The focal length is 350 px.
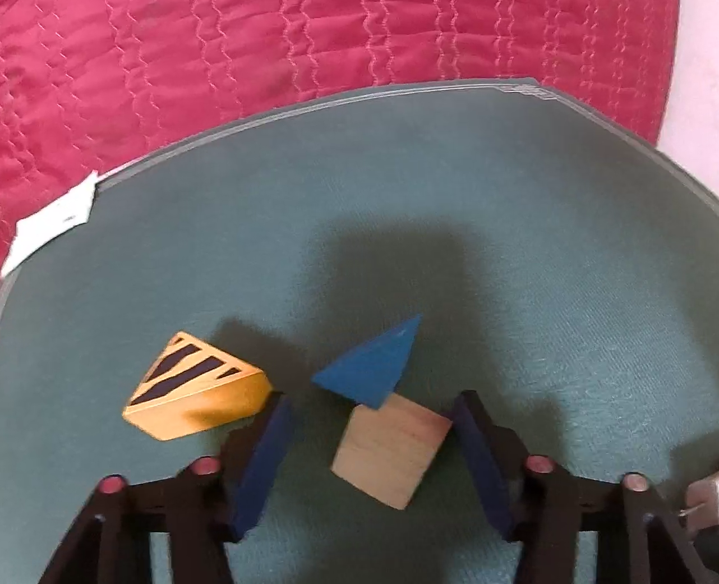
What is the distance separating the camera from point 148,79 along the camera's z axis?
299 mm

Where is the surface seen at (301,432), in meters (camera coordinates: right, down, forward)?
(-0.023, 0.053, 0.123)

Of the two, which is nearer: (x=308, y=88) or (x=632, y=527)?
(x=632, y=527)

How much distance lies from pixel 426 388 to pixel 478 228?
10.6 cm

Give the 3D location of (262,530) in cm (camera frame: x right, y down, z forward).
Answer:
(-3.5, 8.4, 9.8)

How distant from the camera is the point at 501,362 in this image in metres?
0.135

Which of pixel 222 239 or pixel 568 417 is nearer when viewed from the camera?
pixel 568 417

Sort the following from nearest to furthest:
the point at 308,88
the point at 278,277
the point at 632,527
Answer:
the point at 632,527, the point at 278,277, the point at 308,88

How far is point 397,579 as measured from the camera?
84 millimetres

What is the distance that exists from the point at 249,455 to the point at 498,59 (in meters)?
0.562

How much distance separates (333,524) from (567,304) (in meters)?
0.144

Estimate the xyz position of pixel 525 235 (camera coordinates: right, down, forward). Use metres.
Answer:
(0.097, -0.034, 0.185)

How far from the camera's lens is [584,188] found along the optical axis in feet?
0.714

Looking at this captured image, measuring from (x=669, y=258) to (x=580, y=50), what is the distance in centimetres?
50.0

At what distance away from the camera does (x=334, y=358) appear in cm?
14.4

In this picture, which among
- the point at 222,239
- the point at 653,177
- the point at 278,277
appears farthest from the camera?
the point at 653,177

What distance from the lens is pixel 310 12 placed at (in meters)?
0.312

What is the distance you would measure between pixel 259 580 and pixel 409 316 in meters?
0.126

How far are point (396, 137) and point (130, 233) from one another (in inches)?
9.30

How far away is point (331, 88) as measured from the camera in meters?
0.385

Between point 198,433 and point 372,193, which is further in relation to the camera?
point 372,193

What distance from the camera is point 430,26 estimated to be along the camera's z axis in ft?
1.169

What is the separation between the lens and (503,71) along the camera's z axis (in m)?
0.421
